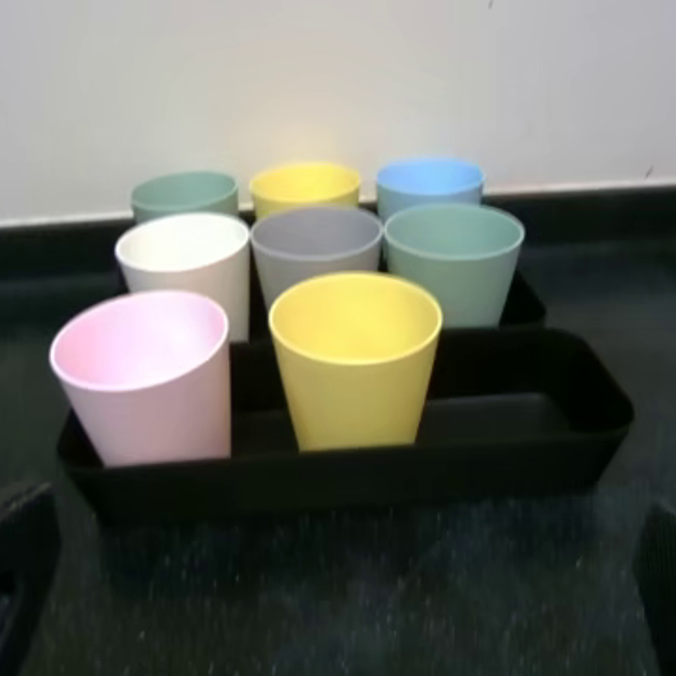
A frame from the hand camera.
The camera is 22.6 cm above the work surface.
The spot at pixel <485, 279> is 7.2 cm above the work surface.
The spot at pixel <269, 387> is 2.0 cm above the work surface.
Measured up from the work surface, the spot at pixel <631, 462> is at 0.0 cm.
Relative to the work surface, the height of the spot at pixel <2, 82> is 16.0 cm.
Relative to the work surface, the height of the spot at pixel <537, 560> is 0.0 cm.
